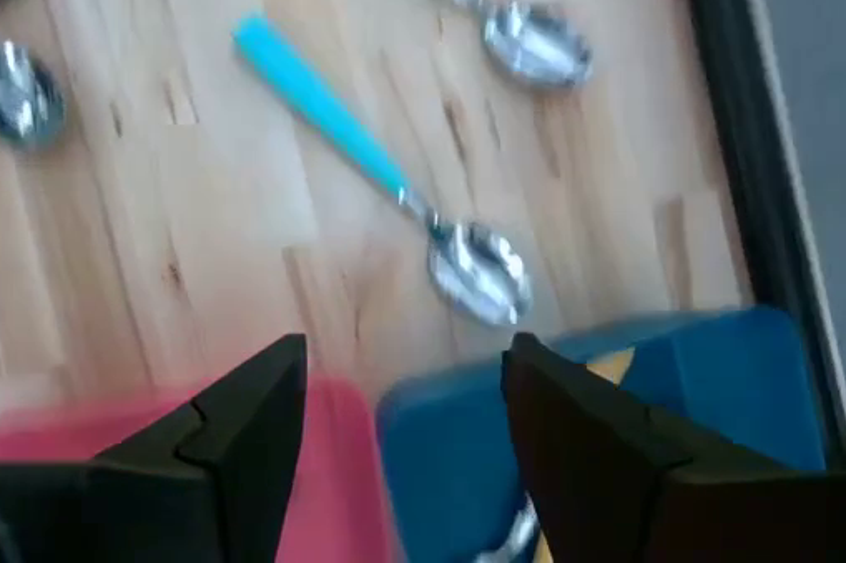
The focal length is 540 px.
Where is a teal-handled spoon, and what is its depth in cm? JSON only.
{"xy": [477, 273], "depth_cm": 25.6}
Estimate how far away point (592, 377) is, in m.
0.084
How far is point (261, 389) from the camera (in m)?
0.077
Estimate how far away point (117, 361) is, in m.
0.254
